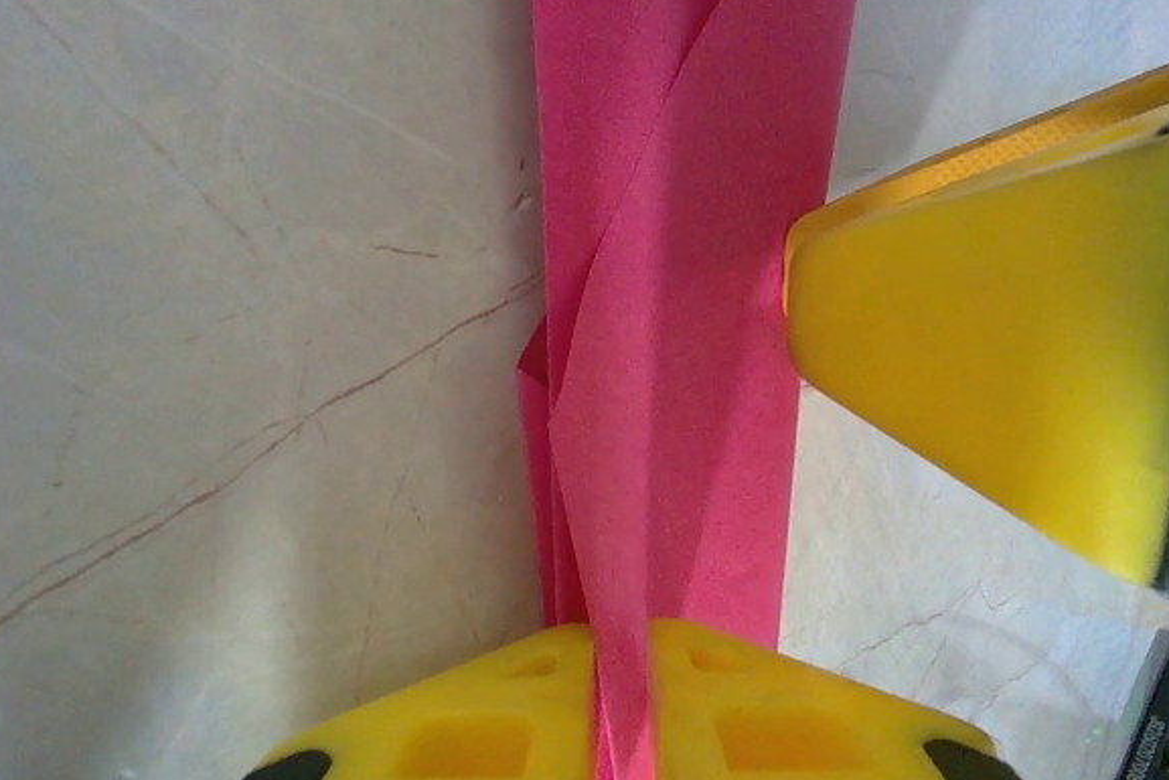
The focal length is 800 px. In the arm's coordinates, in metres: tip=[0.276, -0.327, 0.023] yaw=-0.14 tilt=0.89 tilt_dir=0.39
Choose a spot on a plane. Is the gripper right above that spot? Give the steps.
Plane: at (677, 278)
Spot straight below the gripper: (578, 645)
Error right in the image ≈ 0.011 m
Error up in the image ≈ 0.045 m
Image right, in the arm's axes = (cos(yaw), sin(yaw)) = (cos(-0.14), sin(-0.14)) = (0.990, -0.140)
Image up, in the arm's axes = (-sin(yaw), cos(yaw)) = (0.140, 0.990)
Move = error right * image right + error up * image up = 0.011 * (0.990, -0.140) + 0.045 * (0.140, 0.990) = (0.017, 0.043) m
Target = tip + move = (0.276, -0.327) + (0.017, 0.043) = (0.293, -0.284) m
Distance to move = sqrt(0.017^2 + 0.043^2) = 0.046 m
Lined up (within 0.02 m)? 0.046 >= 0.02, so no
